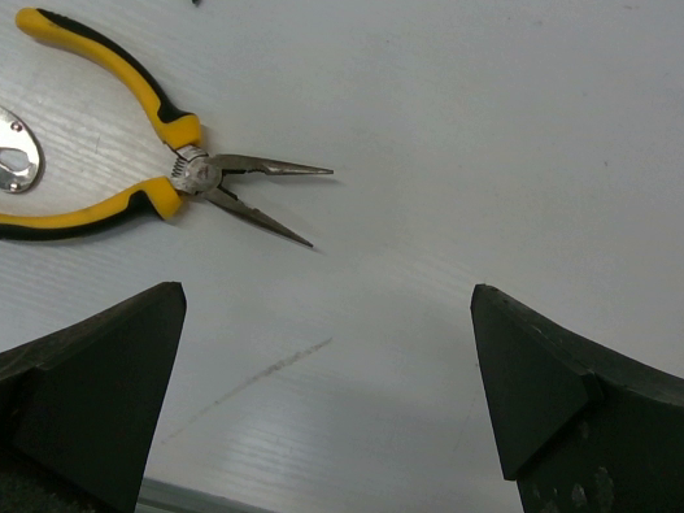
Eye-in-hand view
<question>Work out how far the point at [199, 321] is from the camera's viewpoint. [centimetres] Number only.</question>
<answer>24.1</answer>
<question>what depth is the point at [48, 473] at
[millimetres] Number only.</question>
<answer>85</answer>
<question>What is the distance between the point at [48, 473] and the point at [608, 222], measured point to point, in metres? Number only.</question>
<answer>0.282</answer>
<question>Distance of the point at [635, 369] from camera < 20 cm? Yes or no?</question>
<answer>yes</answer>
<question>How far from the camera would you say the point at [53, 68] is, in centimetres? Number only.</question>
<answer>22.5</answer>
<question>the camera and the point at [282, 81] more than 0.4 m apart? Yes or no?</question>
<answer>no</answer>
